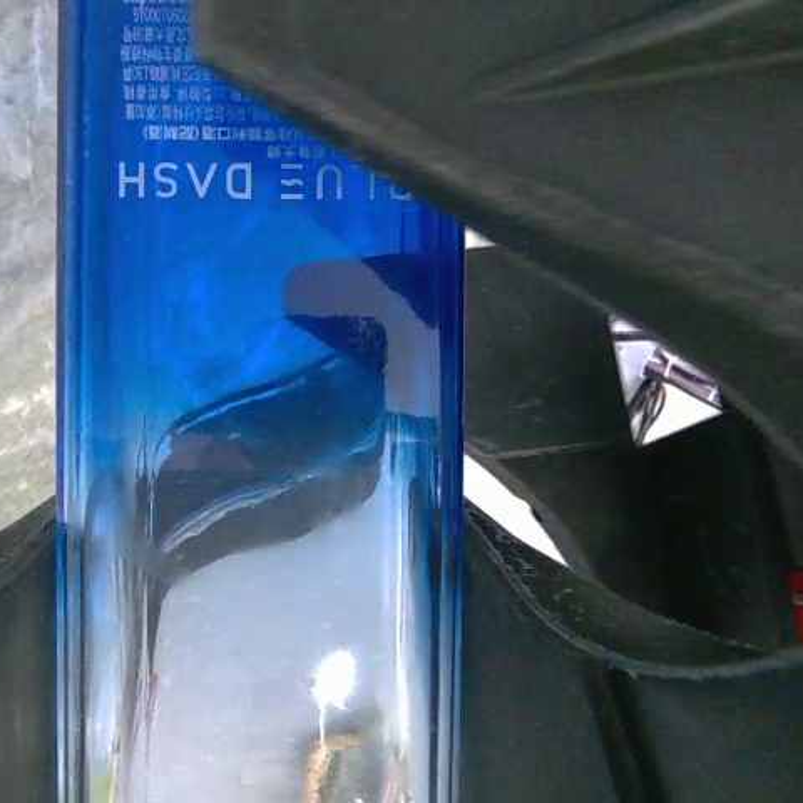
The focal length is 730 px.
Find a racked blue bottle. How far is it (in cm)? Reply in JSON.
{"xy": [261, 343], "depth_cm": 9.8}
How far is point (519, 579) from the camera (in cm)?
9.1
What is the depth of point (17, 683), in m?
0.094
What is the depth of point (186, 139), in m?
0.096
